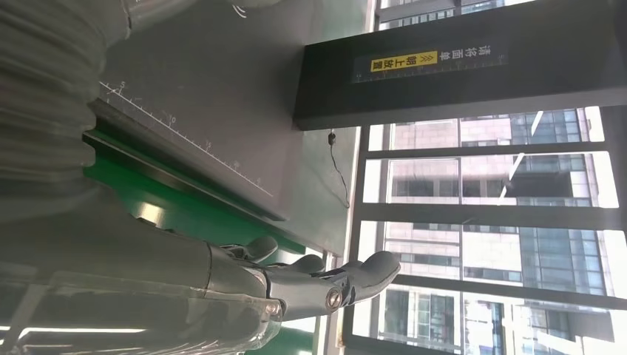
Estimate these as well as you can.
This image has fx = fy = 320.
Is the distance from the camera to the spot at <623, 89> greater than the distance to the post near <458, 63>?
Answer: No
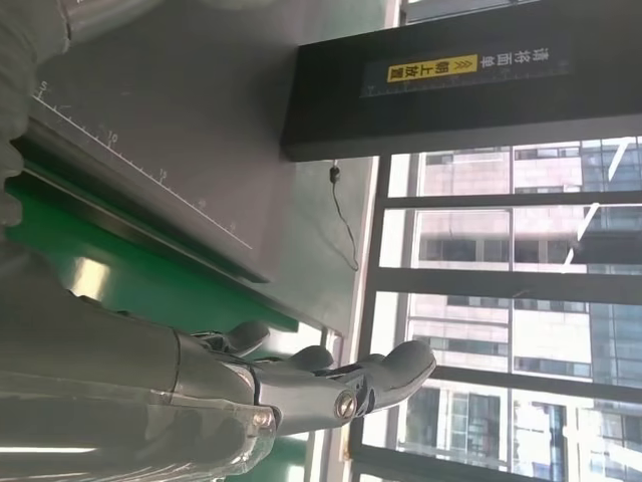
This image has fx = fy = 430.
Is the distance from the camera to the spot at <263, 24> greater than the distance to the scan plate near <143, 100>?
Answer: Yes
